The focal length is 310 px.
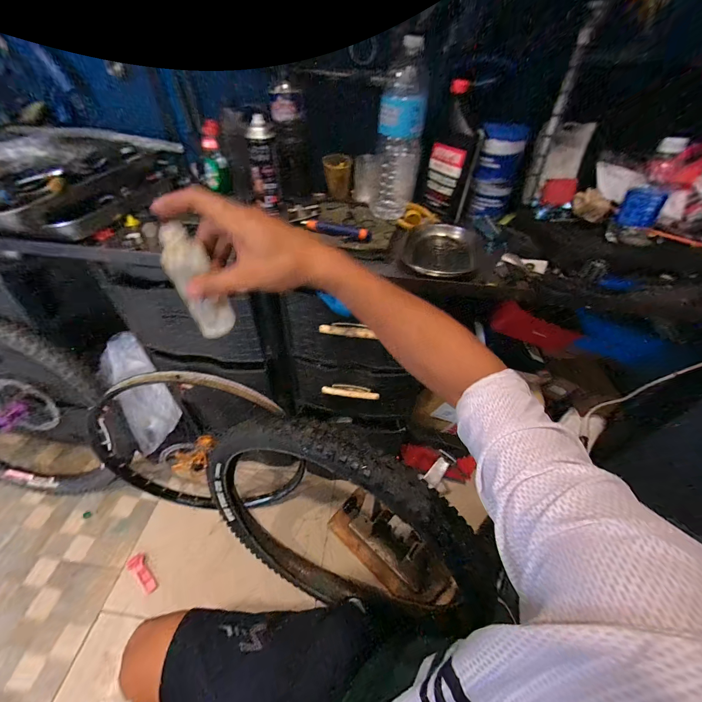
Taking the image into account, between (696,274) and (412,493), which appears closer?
(696,274)

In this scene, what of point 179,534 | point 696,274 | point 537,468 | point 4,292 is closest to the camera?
point 537,468

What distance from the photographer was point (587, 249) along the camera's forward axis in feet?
2.11

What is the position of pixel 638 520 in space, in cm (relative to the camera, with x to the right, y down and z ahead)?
(16.2, 9.6, 17.5)

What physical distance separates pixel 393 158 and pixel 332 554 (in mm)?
1184

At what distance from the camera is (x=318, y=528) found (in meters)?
1.08

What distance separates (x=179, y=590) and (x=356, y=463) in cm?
68.6

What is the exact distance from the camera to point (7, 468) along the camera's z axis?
1058 mm

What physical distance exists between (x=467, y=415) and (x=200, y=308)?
0.982 feet

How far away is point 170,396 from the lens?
98.2 cm

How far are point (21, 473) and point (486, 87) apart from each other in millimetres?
1734

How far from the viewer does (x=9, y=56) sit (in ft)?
2.33

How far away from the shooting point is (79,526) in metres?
1.03

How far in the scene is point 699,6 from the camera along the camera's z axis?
507mm

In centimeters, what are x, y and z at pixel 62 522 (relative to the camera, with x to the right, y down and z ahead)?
(-97.1, 57.6, 104.1)

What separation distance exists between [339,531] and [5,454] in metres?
1.16

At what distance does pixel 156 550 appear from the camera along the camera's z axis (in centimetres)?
97.2

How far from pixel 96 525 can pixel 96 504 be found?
0.09 meters

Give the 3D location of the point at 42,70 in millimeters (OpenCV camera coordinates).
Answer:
(-717, -652, 720)

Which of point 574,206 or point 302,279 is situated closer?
point 302,279

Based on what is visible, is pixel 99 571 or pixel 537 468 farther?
pixel 99 571

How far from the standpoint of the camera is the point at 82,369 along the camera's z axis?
825mm

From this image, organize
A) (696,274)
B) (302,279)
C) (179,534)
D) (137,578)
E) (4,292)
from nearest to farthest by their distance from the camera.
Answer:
(302,279) < (696,274) < (4,292) < (137,578) < (179,534)
